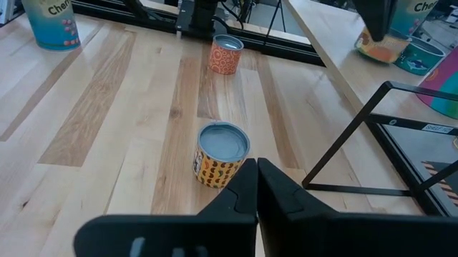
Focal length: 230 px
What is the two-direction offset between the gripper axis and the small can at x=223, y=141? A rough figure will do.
2 cm left and 6 cm down
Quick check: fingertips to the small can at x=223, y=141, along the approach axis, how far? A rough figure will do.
17 cm
